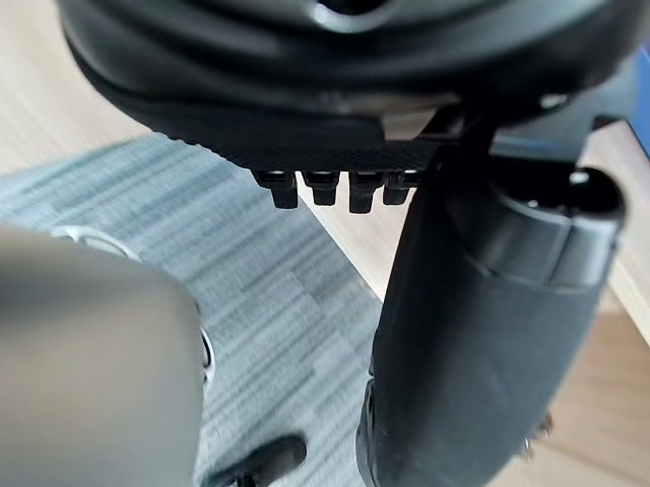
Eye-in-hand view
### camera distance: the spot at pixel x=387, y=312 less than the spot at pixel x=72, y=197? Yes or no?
Yes

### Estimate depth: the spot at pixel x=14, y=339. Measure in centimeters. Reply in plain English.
The spot at pixel x=14, y=339 sits about 9.7 centimetres away.

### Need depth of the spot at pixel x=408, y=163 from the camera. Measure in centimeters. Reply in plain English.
That's 6.9 centimetres.

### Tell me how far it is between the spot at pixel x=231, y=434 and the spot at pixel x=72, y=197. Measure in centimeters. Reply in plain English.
My estimate is 49.0 centimetres.

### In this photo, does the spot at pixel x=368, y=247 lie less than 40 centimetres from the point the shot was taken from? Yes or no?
No

